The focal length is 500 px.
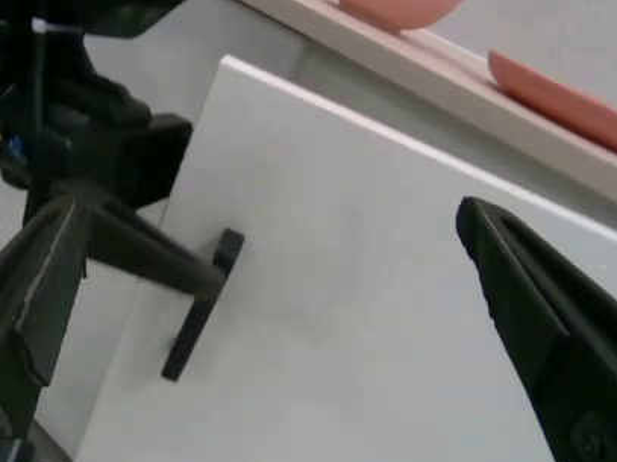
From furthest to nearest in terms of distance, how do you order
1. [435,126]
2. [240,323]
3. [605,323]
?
[435,126] > [240,323] > [605,323]

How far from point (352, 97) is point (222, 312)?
191 millimetres

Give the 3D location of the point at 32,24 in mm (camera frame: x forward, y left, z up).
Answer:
(212, 126, 95)

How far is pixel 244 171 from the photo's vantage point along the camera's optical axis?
0.820 ft

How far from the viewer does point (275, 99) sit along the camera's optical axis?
236 millimetres

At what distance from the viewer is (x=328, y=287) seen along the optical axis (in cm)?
26.7

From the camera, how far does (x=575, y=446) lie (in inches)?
3.55

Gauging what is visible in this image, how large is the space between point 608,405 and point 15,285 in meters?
0.100

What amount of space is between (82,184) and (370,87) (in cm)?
22.2

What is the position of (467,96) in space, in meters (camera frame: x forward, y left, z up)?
(0.335, -0.101, 0.087)

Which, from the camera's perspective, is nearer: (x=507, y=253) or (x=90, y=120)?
(x=507, y=253)

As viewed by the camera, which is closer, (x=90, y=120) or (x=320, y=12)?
(x=90, y=120)

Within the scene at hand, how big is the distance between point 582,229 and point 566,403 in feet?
0.576

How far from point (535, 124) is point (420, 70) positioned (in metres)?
0.079

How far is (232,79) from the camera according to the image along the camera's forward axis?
9.20 inches

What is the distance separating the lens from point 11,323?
0.078 metres

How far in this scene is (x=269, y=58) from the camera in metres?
0.398

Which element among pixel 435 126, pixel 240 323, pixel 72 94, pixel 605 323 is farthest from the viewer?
pixel 435 126

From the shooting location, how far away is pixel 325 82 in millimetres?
381

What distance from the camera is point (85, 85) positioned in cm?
22.7

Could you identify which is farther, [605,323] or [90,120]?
[90,120]

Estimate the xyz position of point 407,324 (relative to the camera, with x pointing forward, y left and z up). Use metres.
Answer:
(0.275, -0.051, -0.050)

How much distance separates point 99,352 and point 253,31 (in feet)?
1.403
